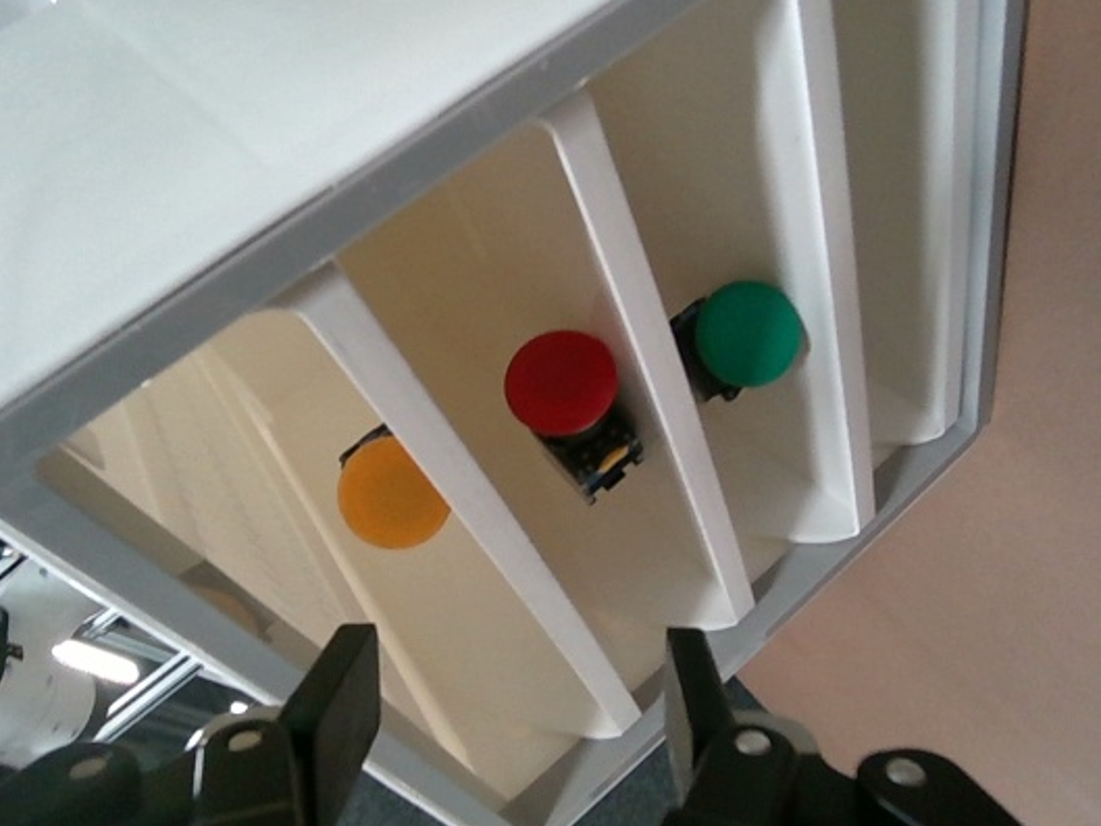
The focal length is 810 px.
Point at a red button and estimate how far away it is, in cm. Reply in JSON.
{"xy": [558, 385], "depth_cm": 27.4}
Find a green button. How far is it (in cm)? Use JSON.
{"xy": [750, 327], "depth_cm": 29.2}
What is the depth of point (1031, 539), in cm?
41.5
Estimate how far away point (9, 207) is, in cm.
19.1
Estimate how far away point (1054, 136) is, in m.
0.26
